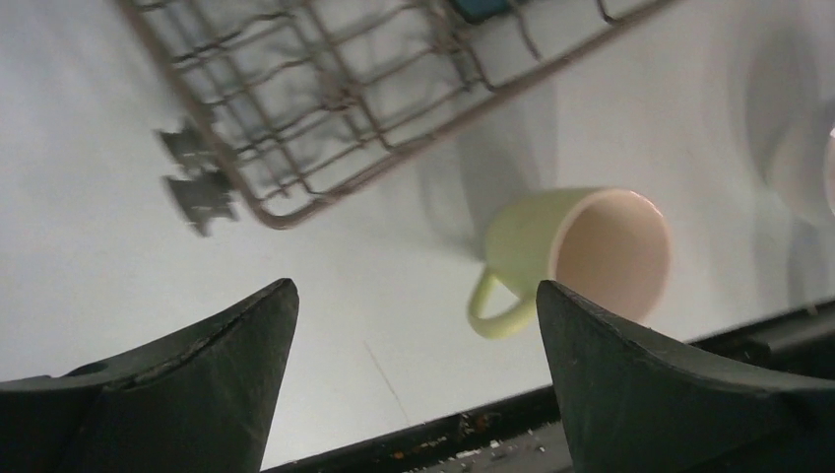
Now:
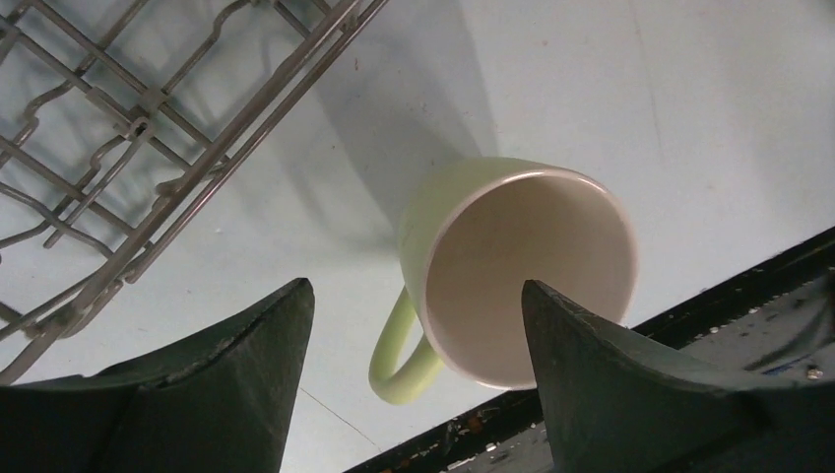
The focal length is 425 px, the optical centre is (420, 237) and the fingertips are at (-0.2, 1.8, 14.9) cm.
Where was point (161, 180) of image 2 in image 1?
[331, 146]
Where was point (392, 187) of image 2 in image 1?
[482, 202]
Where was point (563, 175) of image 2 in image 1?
[633, 196]
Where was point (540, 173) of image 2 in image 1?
[619, 193]
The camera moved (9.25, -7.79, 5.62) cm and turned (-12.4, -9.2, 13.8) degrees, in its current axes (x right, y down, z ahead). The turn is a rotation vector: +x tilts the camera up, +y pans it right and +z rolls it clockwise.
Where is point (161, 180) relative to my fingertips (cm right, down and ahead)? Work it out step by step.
Same point in image 1: (331, 146)
Lens distortion: small
Corrected for the turn = (331, 146) rotated by (12.4, 9.2, -13.8) degrees = (365, 65)
Shift in x = 365 − 161 = 204 px
Pixels from centre = 365 − 420 = -55 px
Depth = (focal length × move right − pixels from centre × move ahead) ÷ shift = (425 × 9.25 − (-55) × 5.62) ÷ 204 = (3931.25 − (-309.1)) ÷ 204 = 4240.35 ÷ 204 = 20.8 cm
Right of the camera = (x − centre x) × depth ÷ focal length = (161 − 420) × 20.8 ÷ 425 = -12.7 cm
Down from the camera = (y − centre y) × depth ÷ focal length = (180 − 237) × 20.8 ÷ 425 = -2.8 cm
Offset = (right, down, depth) − fingertips = (-12.7, -2.8, 20.8) − (-0.2, 1.8, 14.9) = (-12.5, -4.6, 5.9) cm
Would the fingertips close on that exact spot? no
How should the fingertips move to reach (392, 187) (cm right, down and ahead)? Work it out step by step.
Same point in image 1: (482, 202)
Lens distortion: small
Corrected for the turn = (482, 202) rotated by (12.4, 9.2, -13.8) degrees = (535, 80)
Shift in x = 535 − 392 = 143 px
Pixels from centre = 535 − 420 = 115 px
Depth = (focal length × move right − pixels from centre × move ahead) ÷ shift = (425 × 9.25 − 115 × 5.62) ÷ 143 = (3931.25 − 646.3) ÷ 143 = 3284.95 ÷ 143 = 23.0 cm
Right of the camera = (x − centre x) × depth ÷ focal length = (392 − 420) × 23.0 ÷ 425 = -1.5 cm
Down from the camera = (y − centre y) × depth ÷ focal length = (187 − 237) × 23.0 ÷ 425 = -2.7 cm
Offset = (right, down, depth) − fingertips = (-1.5, -2.7, 23.0) − (-0.2, 1.8, 14.9) = (-1.3, -4.5, 8.1) cm
Would the fingertips close on that exact spot? no
